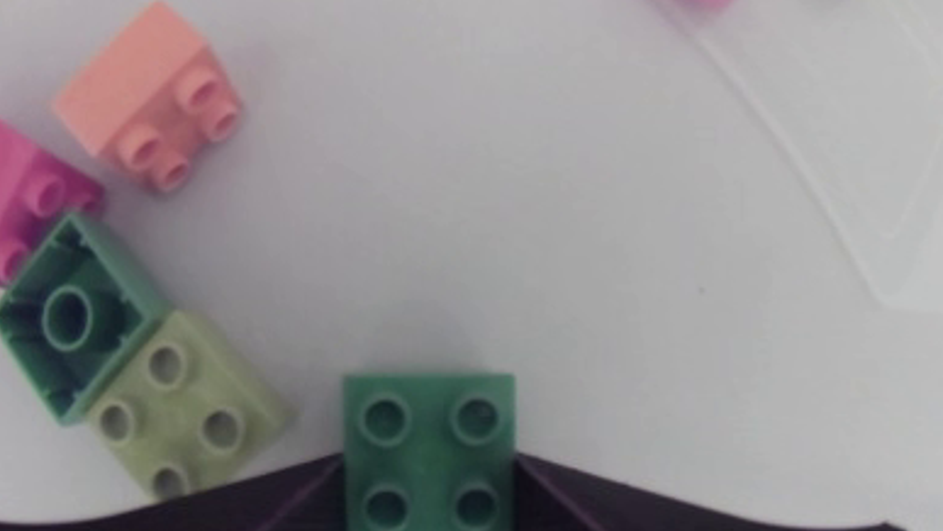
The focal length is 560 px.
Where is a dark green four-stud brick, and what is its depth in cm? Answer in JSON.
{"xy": [430, 454], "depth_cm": 9.8}
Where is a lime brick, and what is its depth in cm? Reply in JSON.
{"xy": [186, 410], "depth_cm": 9.6}
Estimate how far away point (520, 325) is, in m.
0.123
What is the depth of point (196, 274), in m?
0.117
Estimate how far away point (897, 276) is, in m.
0.134
